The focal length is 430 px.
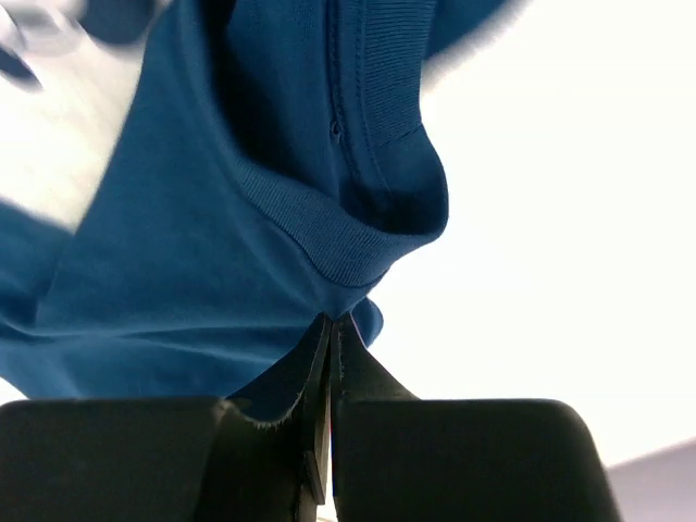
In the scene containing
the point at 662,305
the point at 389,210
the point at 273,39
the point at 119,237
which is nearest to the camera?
the point at 273,39

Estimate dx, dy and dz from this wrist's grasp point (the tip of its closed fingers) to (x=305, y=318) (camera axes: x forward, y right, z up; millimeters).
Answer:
(32, -14, -3)

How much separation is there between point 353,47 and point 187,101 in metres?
0.061

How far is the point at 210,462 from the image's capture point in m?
0.032

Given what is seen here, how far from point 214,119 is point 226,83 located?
12 mm

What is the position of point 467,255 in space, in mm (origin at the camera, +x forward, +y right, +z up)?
(198, 54, 4)

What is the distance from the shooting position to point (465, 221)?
0.185m

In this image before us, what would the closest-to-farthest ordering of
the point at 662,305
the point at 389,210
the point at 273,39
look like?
the point at 273,39
the point at 389,210
the point at 662,305

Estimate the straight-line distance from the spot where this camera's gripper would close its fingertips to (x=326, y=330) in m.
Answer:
0.026

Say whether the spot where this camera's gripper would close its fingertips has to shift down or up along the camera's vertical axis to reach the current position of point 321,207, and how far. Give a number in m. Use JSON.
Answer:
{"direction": "up", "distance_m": 0.038}

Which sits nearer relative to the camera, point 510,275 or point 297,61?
point 297,61

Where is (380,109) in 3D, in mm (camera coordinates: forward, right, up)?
(137, 10, 49)

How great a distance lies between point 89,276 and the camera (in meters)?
0.195

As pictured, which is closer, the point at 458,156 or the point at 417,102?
the point at 417,102

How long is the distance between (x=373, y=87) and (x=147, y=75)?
3.02 inches

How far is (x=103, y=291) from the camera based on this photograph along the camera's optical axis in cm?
19.6

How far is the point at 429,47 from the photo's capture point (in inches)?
5.41

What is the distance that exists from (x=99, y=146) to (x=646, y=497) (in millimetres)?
457

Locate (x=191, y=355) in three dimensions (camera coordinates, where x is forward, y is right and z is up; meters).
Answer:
(0.225, -0.083, -0.048)

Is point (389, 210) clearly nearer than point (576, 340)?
Yes

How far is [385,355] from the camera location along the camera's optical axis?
0.252m

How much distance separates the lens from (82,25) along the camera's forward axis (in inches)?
5.23

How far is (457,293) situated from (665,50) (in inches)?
4.88

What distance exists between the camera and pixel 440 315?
22.7cm

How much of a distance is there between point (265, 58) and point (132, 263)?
10.9cm

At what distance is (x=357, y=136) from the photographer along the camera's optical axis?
139 mm

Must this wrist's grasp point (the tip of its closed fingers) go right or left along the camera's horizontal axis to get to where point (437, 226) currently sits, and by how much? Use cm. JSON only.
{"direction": "right", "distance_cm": 3.7}
